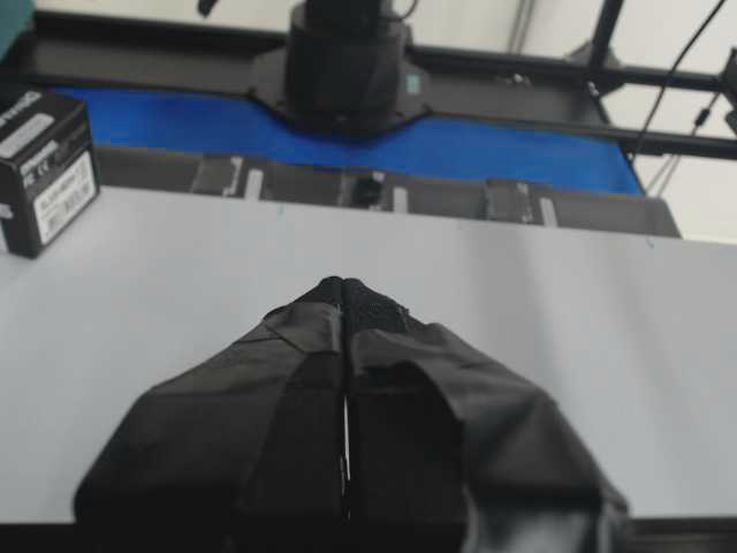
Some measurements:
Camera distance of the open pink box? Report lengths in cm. Not visible.
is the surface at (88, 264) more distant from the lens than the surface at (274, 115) No.
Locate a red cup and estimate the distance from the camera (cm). No red cup in view.
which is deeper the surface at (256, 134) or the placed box The surface at (256, 134).
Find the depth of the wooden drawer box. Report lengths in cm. Not found.
